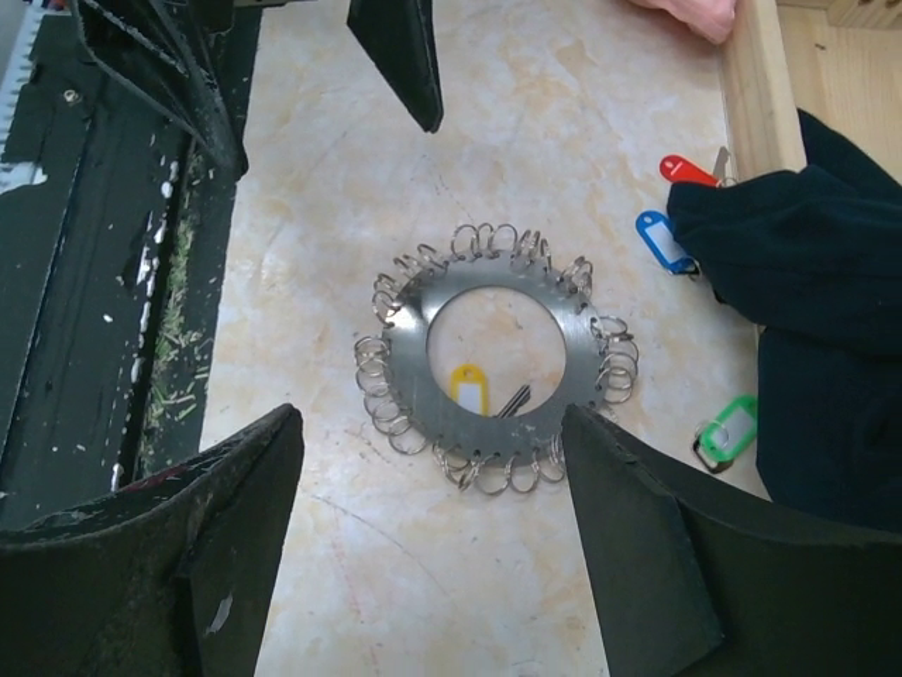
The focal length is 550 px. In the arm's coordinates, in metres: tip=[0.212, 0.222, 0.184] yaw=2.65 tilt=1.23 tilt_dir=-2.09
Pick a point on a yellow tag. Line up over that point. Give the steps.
Yellow tag: pixel (468, 380)
Where the gripper would land: (417, 485)
Gap right in the image ≈ 0.029 m
Gap up in the image ≈ 0.061 m
Image right, in the arm's axes = (cos(yaw), sin(yaw)) = (cos(2.65), sin(2.65)) = (-0.882, 0.472)
Image up, in the arm's axes = (-sin(yaw), cos(yaw)) = (-0.472, -0.882)
Move = gap right × image right + gap up × image up = 0.029 × (-0.882, 0.472) + 0.061 × (-0.472, -0.882) = (-0.054, -0.040) m
New position = tip + move = (0.212, 0.222) + (-0.054, -0.040) = (0.158, 0.182) m
Distance to move = √((-0.054)² + (-0.040)²) = 0.067 m
Already lined up (within 0.02 m)? 0.067 ≥ 0.02, so no
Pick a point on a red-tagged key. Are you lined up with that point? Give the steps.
Red-tagged key: pixel (678, 169)
Where the gripper would land: (417, 485)
Gap right in the image ≈ 0.181 m
Gap up in the image ≈ 0.218 m
Image right, in the arm's axes = (cos(yaw), sin(yaw)) = (cos(2.65), sin(2.65)) = (-0.882, 0.472)
Image up, in the arm's axes = (-sin(yaw), cos(yaw)) = (-0.472, -0.882)
Move = gap right × image right + gap up × image up = 0.181 × (-0.882, 0.472) + 0.218 × (-0.472, -0.882) = (-0.263, -0.107) m
New position = tip + move = (0.212, 0.222) + (-0.263, -0.107) = (-0.051, 0.115) m
Distance to move = √((-0.263)² + (-0.107)²) = 0.284 m
Lined up (within 0.02 m)? 0.284 ≥ 0.02, so no
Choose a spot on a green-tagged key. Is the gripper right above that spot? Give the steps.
Green-tagged key: pixel (727, 436)
Where the gripper would land: (417, 485)
Gap right in the image ≈ 0.184 m
Gap up in the image ≈ 0.027 m
Image right, in the arm's axes = (cos(yaw), sin(yaw)) = (cos(2.65), sin(2.65)) = (-0.882, 0.472)
Image up, in the arm's axes = (-sin(yaw), cos(yaw)) = (-0.472, -0.882)
Move = gap right × image right + gap up × image up = 0.184 × (-0.882, 0.472) + 0.027 × (-0.472, -0.882) = (-0.175, 0.063) m
New position = tip + move = (0.212, 0.222) + (-0.175, 0.063) = (0.037, 0.285) m
Distance to move = √((-0.175)² + 0.063²) = 0.186 m
Lined up (within 0.02 m)? 0.186 ≥ 0.02, so no
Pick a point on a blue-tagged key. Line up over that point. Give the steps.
Blue-tagged key: pixel (653, 224)
Where the gripper would land: (417, 485)
Gap right in the image ≈ 0.157 m
Gap up in the image ≈ 0.173 m
Image right, in the arm's axes = (cos(yaw), sin(yaw)) = (cos(2.65), sin(2.65)) = (-0.882, 0.472)
Image up, in the arm's axes = (-sin(yaw), cos(yaw)) = (-0.472, -0.882)
Move = gap right × image right + gap up × image up = 0.157 × (-0.882, 0.472) + 0.173 × (-0.472, -0.882) = (-0.220, -0.078) m
New position = tip + move = (0.212, 0.222) + (-0.220, -0.078) = (-0.008, 0.144) m
Distance to move = √((-0.220)² + (-0.078)²) = 0.233 m
Already lined up (within 0.02 m)? 0.233 ≥ 0.02, so no
